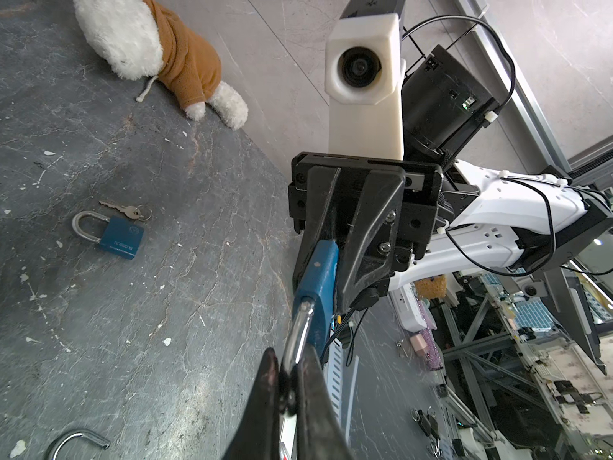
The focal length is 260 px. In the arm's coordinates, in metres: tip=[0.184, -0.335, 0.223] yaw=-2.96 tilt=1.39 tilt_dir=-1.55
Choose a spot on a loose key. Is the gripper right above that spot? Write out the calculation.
Loose key: pixel (124, 209)
Going straight down, the gripper lands at: (103, 459)
Error right in the picture ≈ -0.083 m, ignoring height (the point only appears right of the landing spot because of the viewpoint)
Error up in the picture ≈ 0.199 m
Picture right, in the arm's axes = (cos(yaw), sin(yaw)) = (cos(-2.96), sin(-2.96)) = (-0.984, -0.181)
Picture up, in the arm's axes = (-sin(yaw), cos(yaw)) = (0.181, -0.984)
Move = error right * picture right + error up * picture up = -0.083 * (-0.984, -0.181) + 0.199 * (0.181, -0.984) = (0.118, -0.181) m
New position = tip + move = (0.184, -0.335) + (0.118, -0.181) = (0.302, -0.516) m
Distance to move = sqrt(0.118^2 + (-0.181)^2) = 0.216 m
Lined up (within 0.02 m)? 0.216 >= 0.02, so no
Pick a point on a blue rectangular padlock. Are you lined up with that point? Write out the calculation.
Blue rectangular padlock: pixel (317, 274)
Going straight down, the gripper lands at: (103, 459)
Error right in the picture ≈ 0.000 m
Error up in the picture ≈ 0.028 m
Picture right, in the arm's axes = (cos(yaw), sin(yaw)) = (cos(-2.96), sin(-2.96)) = (-0.984, -0.181)
Picture up, in the arm's axes = (-sin(yaw), cos(yaw)) = (0.181, -0.984)
Move = error right * picture right + error up * picture up = 0.000 * (-0.984, -0.181) + 0.028 * (0.181, -0.984) = (0.005, -0.028) m
New position = tip + move = (0.184, -0.335) + (0.005, -0.028) = (0.189, -0.363) m
Distance to move = sqrt(0.005^2 + (-0.028)^2) = 0.028 m
Lined up (within 0.02 m)? 0.028 >= 0.02, so no
